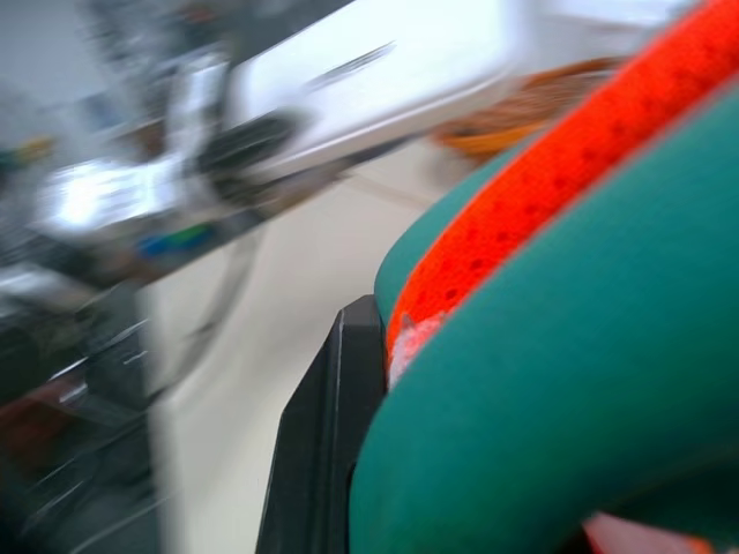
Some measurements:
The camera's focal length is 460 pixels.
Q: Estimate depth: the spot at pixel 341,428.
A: 6.2 cm.
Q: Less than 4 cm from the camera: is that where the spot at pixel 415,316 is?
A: No.
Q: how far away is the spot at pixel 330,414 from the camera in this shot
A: 6.3 cm.
